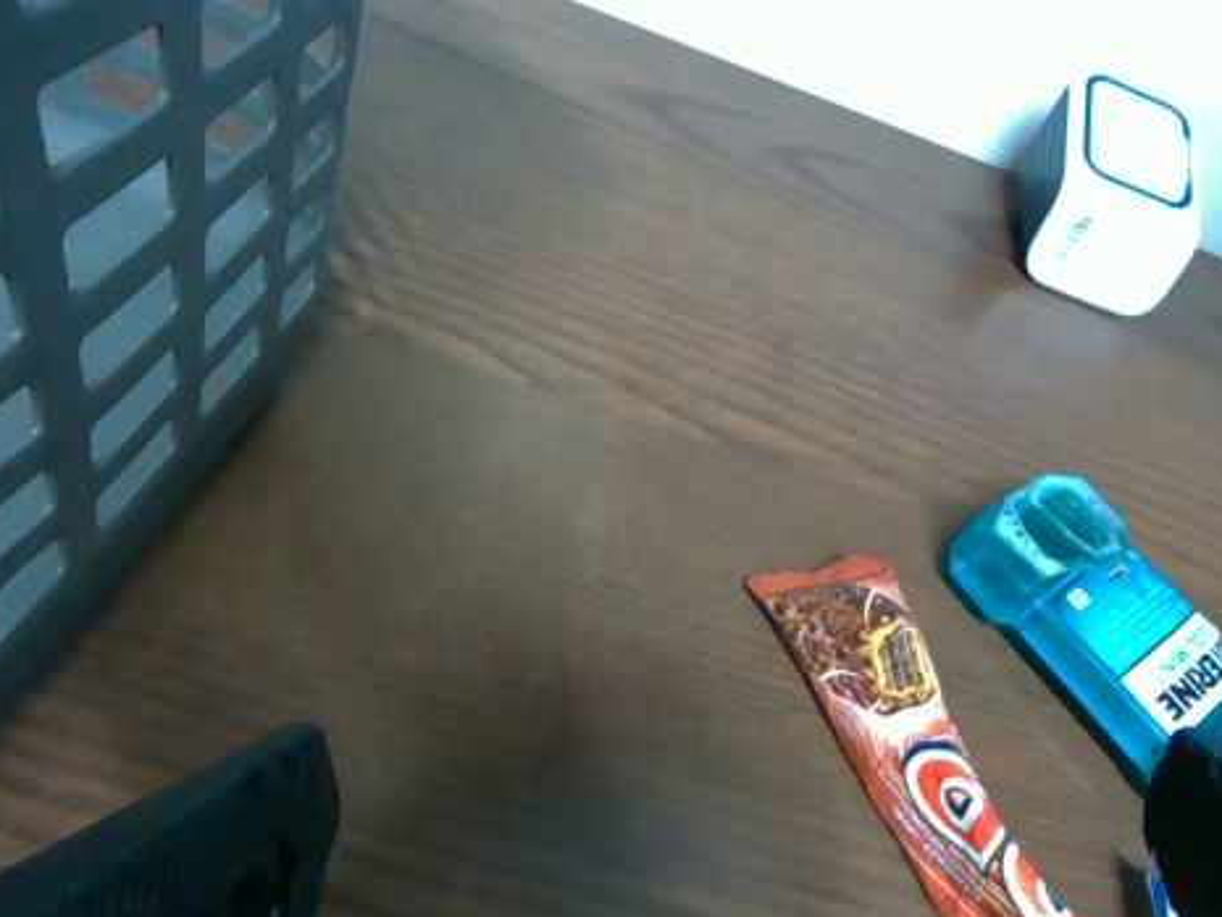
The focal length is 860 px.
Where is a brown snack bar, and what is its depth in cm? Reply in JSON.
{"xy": [839, 613], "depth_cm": 26.7}
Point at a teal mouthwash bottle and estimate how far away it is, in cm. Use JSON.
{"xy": [1107, 629], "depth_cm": 28.4}
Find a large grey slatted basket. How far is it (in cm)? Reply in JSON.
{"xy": [56, 447], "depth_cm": 14.8}
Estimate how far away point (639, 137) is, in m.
0.45
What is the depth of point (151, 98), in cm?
14.0
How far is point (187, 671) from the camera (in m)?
0.21
